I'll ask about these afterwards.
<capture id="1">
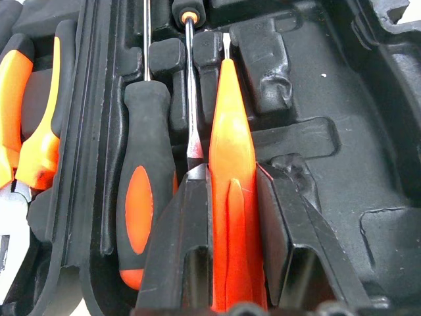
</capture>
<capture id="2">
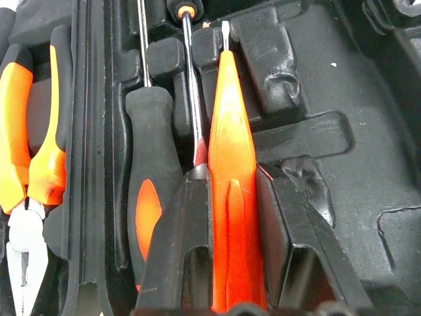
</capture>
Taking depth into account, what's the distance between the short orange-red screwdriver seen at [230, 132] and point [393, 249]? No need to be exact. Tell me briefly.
It comes to 73 mm.
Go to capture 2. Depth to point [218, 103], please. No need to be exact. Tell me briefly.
Its depth is about 100 mm.
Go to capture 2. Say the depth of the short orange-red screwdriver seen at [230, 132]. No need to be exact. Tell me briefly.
96 mm or so.
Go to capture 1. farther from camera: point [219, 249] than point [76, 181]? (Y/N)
N
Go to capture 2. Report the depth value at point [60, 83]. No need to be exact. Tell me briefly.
Looks like 130 mm.
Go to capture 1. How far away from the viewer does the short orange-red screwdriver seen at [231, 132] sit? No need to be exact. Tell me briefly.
Roughly 95 mm.
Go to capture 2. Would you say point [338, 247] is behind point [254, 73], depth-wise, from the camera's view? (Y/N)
N
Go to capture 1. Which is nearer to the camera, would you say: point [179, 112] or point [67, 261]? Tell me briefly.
It looks like point [67, 261] is nearer.
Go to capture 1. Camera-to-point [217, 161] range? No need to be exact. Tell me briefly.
That's 92 mm.
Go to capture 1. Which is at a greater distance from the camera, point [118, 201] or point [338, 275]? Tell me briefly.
Point [118, 201] is further.
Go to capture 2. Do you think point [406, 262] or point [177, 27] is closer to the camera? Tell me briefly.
point [406, 262]
